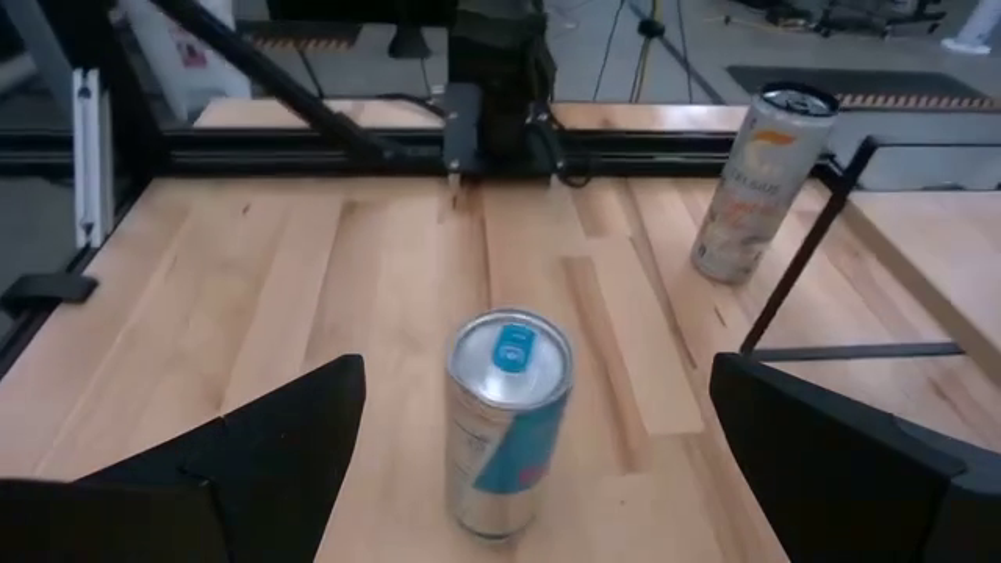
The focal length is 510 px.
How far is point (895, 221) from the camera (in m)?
0.27
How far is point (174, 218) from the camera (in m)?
0.47
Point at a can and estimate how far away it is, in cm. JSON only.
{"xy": [787, 125], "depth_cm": 34.2}
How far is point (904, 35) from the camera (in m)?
3.60
